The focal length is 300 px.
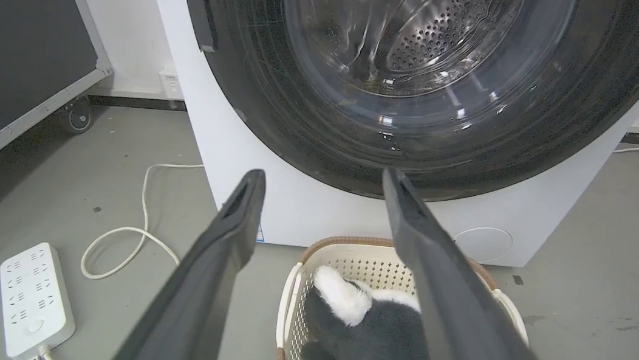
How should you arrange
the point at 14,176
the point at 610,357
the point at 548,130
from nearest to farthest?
1. the point at 548,130
2. the point at 610,357
3. the point at 14,176

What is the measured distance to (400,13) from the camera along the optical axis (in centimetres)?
34.3

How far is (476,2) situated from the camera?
0.323m

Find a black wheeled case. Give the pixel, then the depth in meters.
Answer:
[6, 40], 0.697 meters

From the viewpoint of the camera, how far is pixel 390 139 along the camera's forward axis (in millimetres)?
393

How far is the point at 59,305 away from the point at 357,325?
53.7 centimetres

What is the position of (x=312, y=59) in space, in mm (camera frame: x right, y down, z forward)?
(-9, -154, 374)

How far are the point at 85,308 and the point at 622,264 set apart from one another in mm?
1100

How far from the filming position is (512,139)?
0.346 m

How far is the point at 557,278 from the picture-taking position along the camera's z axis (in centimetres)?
59.0

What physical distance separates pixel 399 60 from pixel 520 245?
41.3cm

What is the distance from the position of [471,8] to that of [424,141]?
0.167 meters

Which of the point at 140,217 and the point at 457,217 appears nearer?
the point at 457,217

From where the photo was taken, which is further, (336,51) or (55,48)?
(55,48)

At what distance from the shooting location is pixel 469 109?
0.378 metres

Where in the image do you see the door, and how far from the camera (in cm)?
(285,120), 38.2 cm

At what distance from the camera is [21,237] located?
70.2 centimetres

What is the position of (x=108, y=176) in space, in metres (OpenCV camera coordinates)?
(-0.597, -0.009, 0.854)

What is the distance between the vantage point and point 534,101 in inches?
12.68
